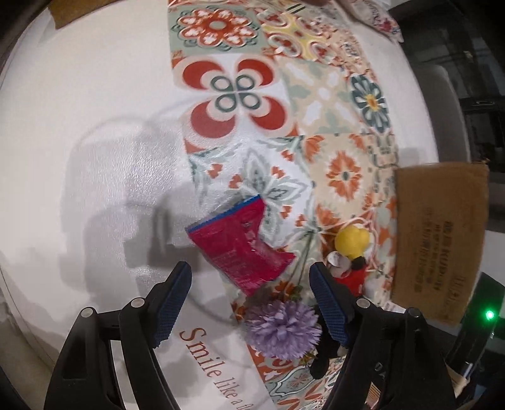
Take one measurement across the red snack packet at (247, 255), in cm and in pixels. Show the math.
Real span: about 5.9 cm
Opposite edges: (222, 213), (263, 282)
Apparent span = sqrt((263 - 222)^2 + (282 - 213)^2) = 80 px
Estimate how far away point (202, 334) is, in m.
0.151
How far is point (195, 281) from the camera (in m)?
0.145
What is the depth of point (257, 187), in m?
0.155
